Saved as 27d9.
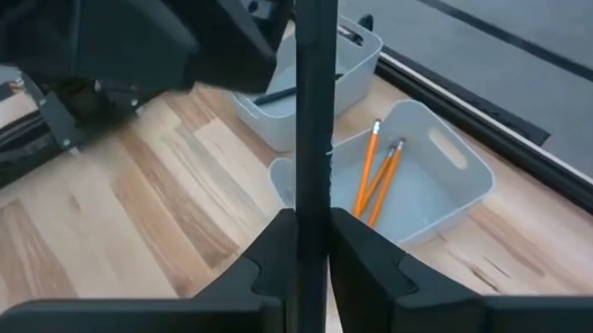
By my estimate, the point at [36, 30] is 9.6 cm from the camera.
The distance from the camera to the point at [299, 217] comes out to 10.1 cm.
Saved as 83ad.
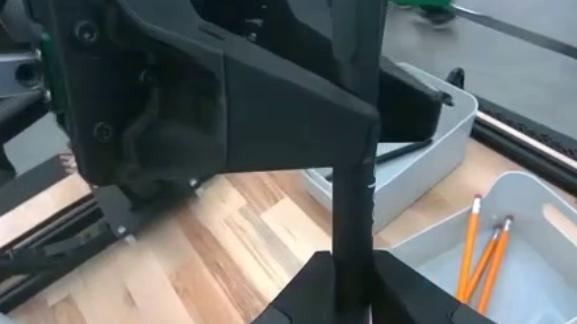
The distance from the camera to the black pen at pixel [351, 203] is 9.3 cm.
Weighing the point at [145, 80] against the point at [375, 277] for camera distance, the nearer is the point at [375, 277].
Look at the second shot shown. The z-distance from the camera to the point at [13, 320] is 49.4 cm.
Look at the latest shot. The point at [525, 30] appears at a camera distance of 210.9 cm.
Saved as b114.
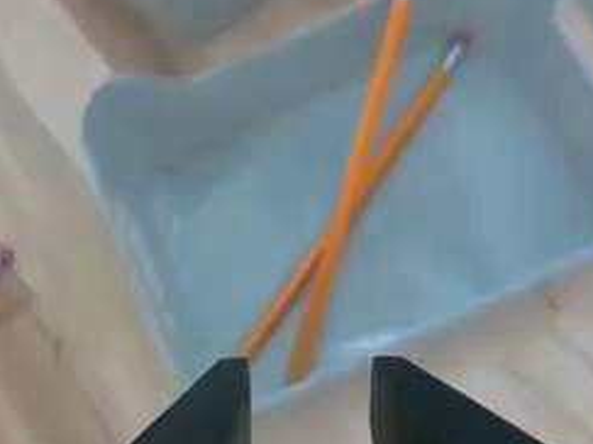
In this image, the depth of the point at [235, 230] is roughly 36.0 cm.
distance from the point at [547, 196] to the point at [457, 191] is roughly 3.8 cm
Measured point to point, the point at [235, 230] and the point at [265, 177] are 2.9 cm apart.
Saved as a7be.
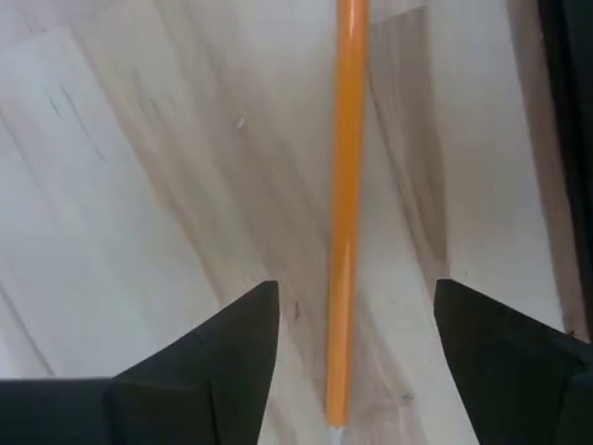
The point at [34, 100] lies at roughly 11.2 cm from the camera.
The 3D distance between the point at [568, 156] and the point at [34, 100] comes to 15.1 cm.
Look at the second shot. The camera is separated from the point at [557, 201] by 36.3 cm.
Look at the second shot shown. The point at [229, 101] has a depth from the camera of 9.7 cm.
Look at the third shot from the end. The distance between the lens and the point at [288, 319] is 6.8 cm.
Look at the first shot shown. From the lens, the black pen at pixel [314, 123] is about 9.3 cm away.
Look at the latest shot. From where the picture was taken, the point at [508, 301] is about 12.8 cm away.
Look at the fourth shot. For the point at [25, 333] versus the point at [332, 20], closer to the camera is the point at [332, 20].
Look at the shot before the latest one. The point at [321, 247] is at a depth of 34.9 cm.
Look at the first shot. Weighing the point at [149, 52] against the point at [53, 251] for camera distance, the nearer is the point at [149, 52].
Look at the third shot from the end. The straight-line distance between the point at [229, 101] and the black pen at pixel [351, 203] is 3.5 cm.
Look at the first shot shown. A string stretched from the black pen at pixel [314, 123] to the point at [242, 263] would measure 4.0 cm.
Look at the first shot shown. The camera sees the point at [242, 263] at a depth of 7.1 cm.
